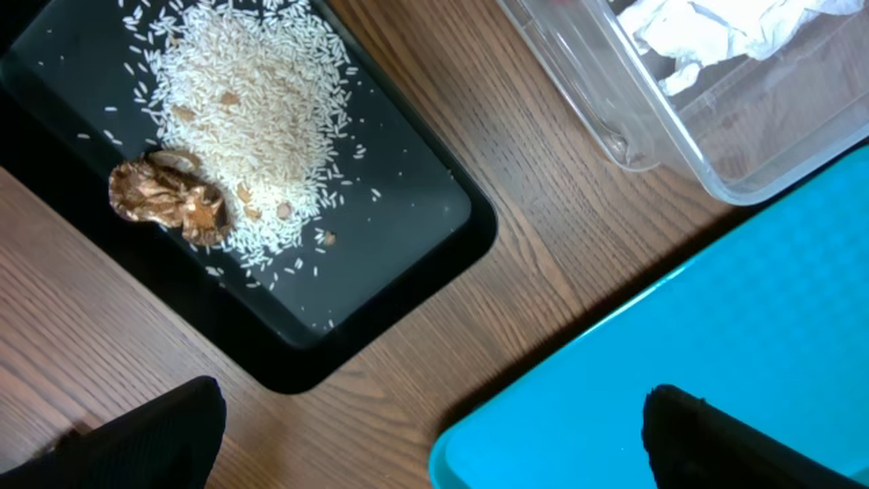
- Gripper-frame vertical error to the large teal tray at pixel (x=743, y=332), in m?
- Move 0.13 m down.
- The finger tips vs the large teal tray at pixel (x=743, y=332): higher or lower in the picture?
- The finger tips are lower in the picture.
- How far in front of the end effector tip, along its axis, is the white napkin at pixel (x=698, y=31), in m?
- 0.18 m along the approach axis.
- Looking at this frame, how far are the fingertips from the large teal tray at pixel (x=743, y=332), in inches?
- 13 in away.
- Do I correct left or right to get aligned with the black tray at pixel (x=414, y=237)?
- I'd say left.
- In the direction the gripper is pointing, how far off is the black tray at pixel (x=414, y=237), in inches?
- Estimated 8 in.
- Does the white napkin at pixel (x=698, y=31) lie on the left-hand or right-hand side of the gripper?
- My answer: right.
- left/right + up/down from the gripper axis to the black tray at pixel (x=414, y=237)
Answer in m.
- Shift 0.01 m left and 0.05 m down.
